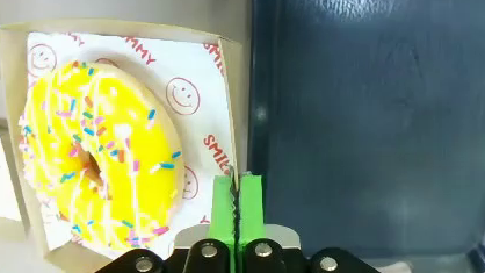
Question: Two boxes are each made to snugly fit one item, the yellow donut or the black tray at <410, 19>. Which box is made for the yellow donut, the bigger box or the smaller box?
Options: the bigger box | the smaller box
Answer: the smaller box

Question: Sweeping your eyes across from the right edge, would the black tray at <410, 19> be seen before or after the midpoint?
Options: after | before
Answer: before

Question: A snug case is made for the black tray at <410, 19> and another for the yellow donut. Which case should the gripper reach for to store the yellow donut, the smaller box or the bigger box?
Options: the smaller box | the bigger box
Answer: the smaller box

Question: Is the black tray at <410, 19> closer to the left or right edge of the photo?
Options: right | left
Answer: right

